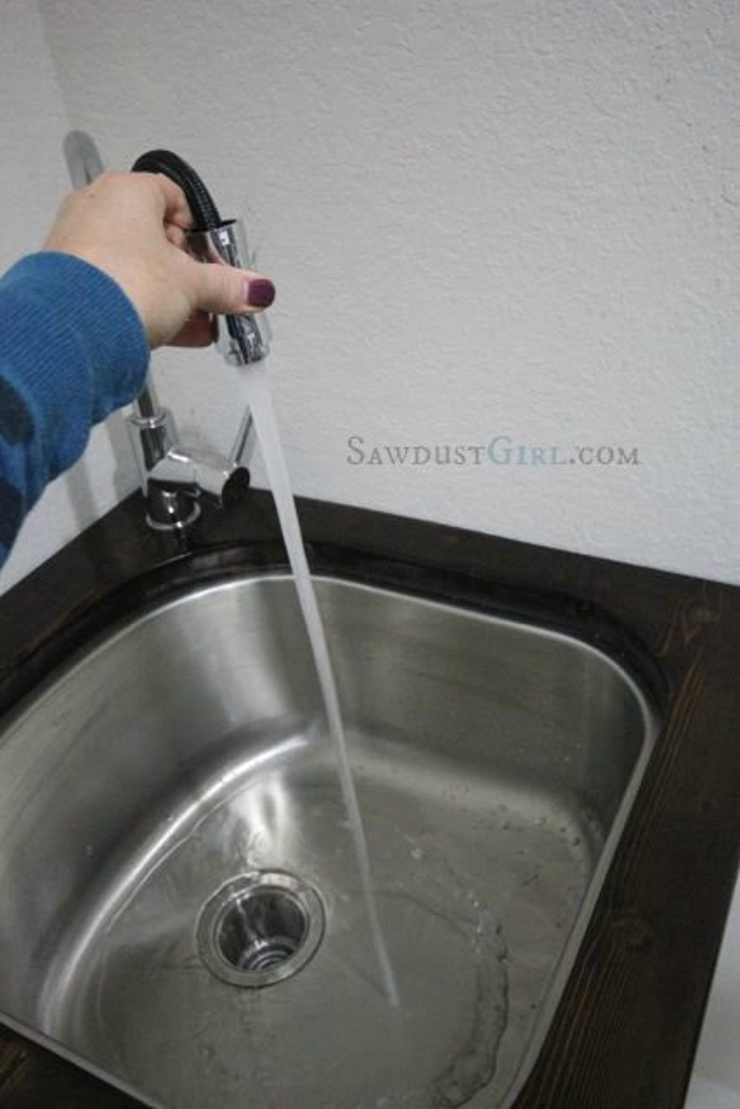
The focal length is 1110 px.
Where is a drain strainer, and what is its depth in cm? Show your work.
Location: (260, 929)
Edge pixels: (203, 960), (318, 896)
Size in pixels = sqrt((318 - 203)^2 + (960 - 896)^2) = 132 px
Actual size ≈ 10.9 cm
Depth = focal length * actual size / size in pixels = 1110 * 10.9 / 132 = 91.7 cm
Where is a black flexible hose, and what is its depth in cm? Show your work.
Location: (186, 184)
Edge pixels: (148, 151), (220, 222)
Size in pixels = sqrt((220 - 148)^2 + (222 - 151)^2) = 101 px
Actual size ≈ 6.4 cm
Depth = focal length * actual size / size in pixels = 1110 * 6.4 / 101 = 70.3 cm
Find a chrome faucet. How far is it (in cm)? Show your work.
Location: (148, 416)
Edge pixels: (89, 136), (196, 517)
Size in pixels = sqrt((196 - 89)^2 + (517 - 136)^2) = 396 px
Actual size ≈ 33.3 cm
Depth = focal length * actual size / size in pixels = 1110 * 33.3 / 396 = 93.3 cm
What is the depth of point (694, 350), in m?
0.78
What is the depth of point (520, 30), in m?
0.73
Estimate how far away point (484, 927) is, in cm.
87.4
